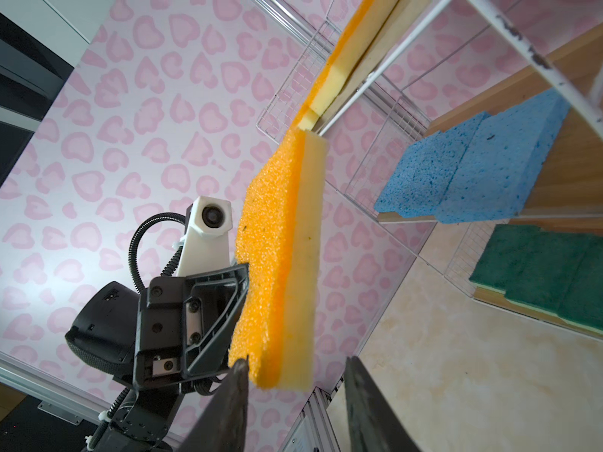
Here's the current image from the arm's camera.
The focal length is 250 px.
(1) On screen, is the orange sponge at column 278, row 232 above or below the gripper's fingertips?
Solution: Above
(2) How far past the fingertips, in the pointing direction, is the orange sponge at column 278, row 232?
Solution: About 4.8 cm
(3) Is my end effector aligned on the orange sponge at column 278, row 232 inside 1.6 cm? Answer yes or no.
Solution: No
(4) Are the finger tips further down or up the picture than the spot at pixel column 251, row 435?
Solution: Up
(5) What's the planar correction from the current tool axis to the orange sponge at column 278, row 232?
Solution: Left: 0.7 cm / up: 2.9 cm
